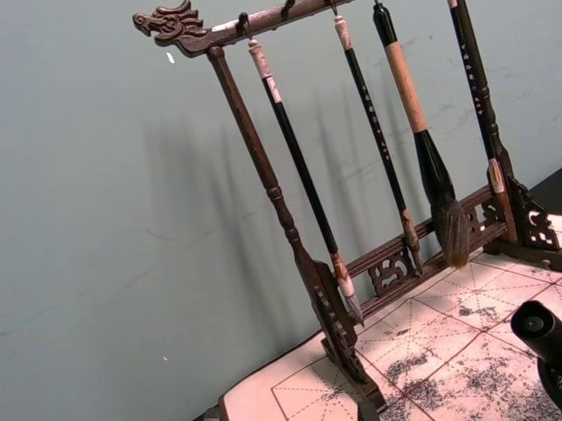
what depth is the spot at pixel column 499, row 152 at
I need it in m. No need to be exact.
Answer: 0.28 m from the camera.
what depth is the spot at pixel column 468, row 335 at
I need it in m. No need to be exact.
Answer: 0.24 m from the camera.
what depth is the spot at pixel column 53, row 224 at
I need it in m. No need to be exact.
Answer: 0.29 m from the camera.
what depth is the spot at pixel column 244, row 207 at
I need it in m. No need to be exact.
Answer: 0.33 m from the camera.
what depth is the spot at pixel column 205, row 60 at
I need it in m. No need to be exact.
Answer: 0.31 m from the camera.
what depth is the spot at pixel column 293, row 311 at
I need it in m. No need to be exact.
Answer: 0.35 m from the camera.
